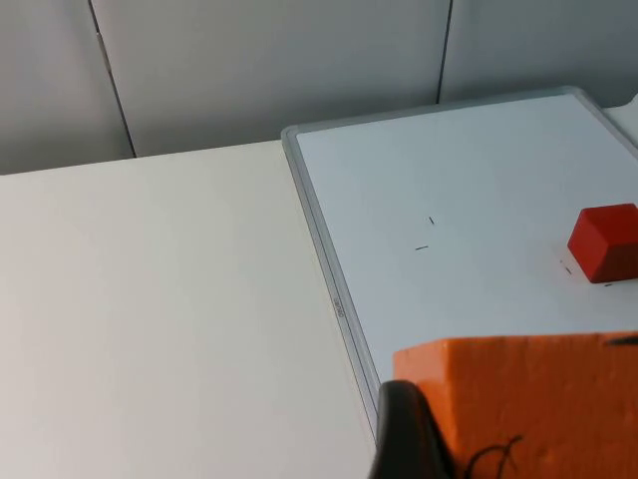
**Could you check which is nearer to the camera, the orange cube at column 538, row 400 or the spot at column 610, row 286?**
The orange cube at column 538, row 400

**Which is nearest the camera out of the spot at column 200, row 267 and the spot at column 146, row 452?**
The spot at column 146, row 452

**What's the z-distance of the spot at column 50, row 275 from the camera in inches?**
23.2 inches

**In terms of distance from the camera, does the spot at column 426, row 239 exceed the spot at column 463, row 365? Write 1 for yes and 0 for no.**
1

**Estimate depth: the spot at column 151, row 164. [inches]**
28.1 inches

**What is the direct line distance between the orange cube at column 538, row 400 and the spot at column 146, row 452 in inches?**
16.3 inches

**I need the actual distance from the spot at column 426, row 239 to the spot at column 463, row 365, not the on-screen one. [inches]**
20.1 inches

